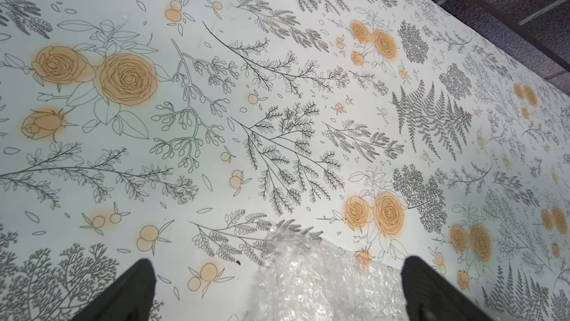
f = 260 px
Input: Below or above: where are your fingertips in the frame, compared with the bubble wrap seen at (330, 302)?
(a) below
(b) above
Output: (b)
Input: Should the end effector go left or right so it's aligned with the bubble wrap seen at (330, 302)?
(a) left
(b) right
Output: (b)
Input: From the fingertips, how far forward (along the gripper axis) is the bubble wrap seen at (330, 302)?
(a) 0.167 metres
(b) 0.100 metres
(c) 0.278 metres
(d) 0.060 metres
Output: (d)
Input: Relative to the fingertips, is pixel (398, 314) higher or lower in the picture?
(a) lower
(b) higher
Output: (a)
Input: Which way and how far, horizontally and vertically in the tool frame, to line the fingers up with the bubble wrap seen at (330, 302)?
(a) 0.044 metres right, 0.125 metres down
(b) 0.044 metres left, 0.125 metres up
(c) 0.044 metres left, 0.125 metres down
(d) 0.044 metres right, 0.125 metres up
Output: (a)
